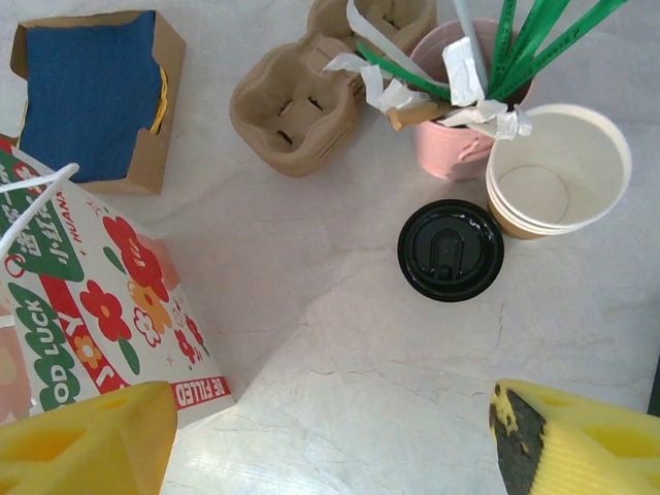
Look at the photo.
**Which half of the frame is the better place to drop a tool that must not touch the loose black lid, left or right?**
left

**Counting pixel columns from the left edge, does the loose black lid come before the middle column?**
no

